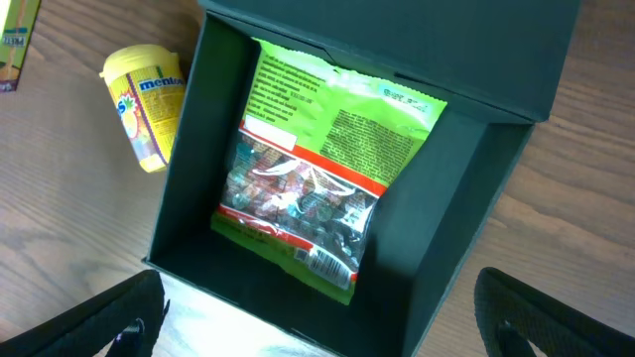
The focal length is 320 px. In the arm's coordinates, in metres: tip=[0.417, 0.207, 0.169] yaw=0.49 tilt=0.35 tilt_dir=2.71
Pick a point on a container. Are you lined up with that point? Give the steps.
Container: at (142, 75)
Where the gripper would land: (358, 195)
Offset right in the image ~ -0.159 m
Offset up in the image ~ 0.087 m
Image right, in the arm's axes = (cos(yaw), sin(yaw)) = (cos(0.49), sin(0.49)) = (0.882, 0.471)
Image up, in the arm's axes = (-sin(yaw), cos(yaw)) = (-0.471, 0.882)
Move = offset right * image right + offset up * image up = -0.159 * (0.882, 0.471) + 0.087 * (-0.471, 0.882) = (-0.181, 0.002) m
Target = tip + move = (0.417, 0.207) + (-0.181, 0.002) = (0.236, 0.209) m
Distance to move = sqrt((-0.181)**2 + 0.002**2) = 0.181 m
Lined up (within 0.02 m)? 0.181 >= 0.02, so no
